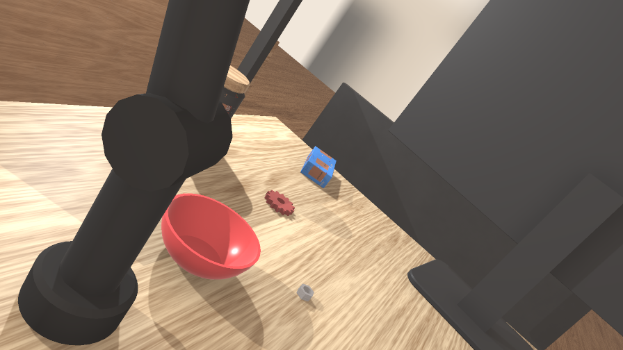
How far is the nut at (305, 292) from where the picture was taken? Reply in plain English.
About 50.4 centimeters from the camera.
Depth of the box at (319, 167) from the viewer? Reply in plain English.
80.0 centimeters.
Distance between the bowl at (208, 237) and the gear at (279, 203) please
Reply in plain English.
About 17.7 centimeters apart.
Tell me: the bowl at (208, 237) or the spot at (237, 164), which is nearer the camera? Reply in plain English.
The bowl at (208, 237) is closer to the camera.
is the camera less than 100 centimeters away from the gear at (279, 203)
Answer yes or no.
yes
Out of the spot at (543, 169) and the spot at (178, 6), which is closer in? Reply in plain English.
Looks like the spot at (178, 6).
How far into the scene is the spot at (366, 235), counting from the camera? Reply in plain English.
The depth is 75.8 centimeters.
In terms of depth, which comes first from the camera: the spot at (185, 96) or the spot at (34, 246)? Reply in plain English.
Looks like the spot at (185, 96).
